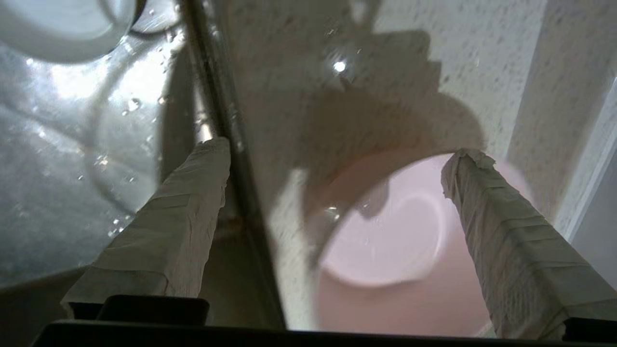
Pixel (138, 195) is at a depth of 345 millimetres.
